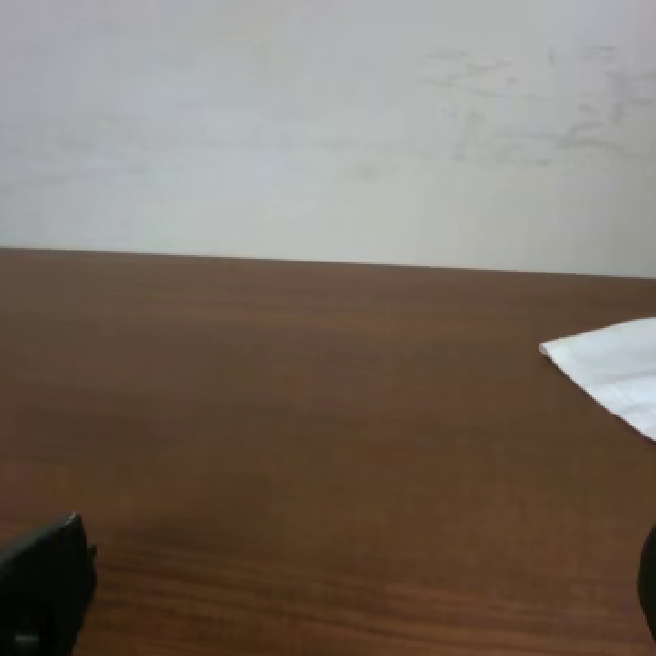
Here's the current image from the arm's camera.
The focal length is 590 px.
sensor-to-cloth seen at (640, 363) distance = 45.8 centimetres
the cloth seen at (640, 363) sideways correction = 21.1 centimetres right
